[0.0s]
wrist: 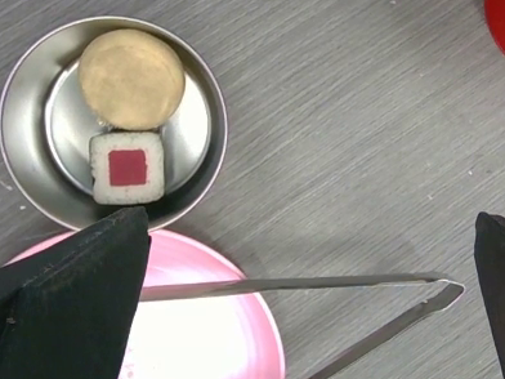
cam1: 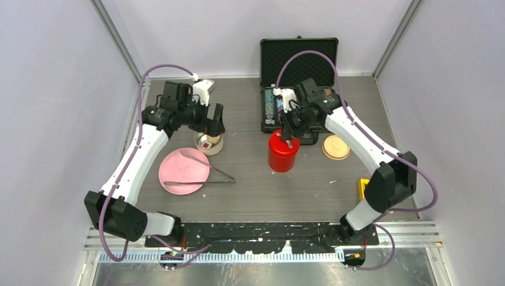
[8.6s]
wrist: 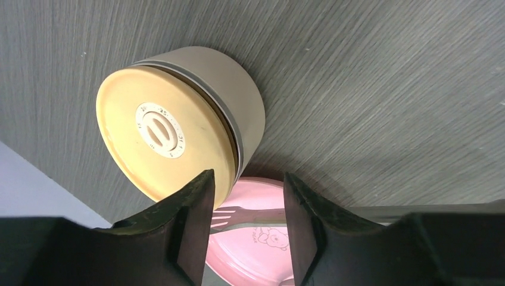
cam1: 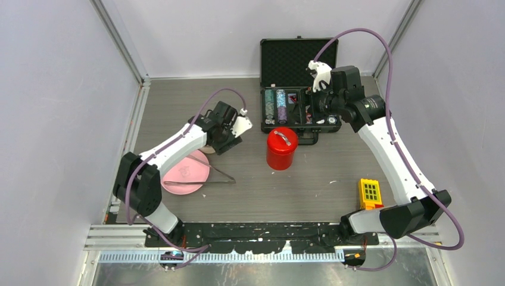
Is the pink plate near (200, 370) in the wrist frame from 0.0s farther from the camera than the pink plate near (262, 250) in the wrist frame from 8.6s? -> yes
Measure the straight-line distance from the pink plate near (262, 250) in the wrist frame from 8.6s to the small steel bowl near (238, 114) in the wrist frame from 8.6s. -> 21.3cm
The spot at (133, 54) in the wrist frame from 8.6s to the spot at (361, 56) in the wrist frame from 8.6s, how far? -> 20.0cm
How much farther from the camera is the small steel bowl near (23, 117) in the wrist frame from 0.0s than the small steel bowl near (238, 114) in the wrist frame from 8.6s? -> 15.7cm
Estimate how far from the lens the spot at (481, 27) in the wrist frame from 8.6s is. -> 14.6cm
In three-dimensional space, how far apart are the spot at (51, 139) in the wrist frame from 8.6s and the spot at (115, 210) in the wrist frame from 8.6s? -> 13.9cm
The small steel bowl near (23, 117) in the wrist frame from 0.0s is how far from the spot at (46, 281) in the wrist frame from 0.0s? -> 24.7cm
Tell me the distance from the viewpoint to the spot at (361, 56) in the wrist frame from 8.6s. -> 17.5cm
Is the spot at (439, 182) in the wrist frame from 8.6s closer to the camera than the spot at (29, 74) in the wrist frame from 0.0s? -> yes
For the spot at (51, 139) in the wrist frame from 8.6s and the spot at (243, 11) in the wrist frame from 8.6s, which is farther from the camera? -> the spot at (51, 139) in the wrist frame from 8.6s
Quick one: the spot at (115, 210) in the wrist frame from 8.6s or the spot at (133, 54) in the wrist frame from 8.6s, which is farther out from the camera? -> the spot at (115, 210) in the wrist frame from 8.6s
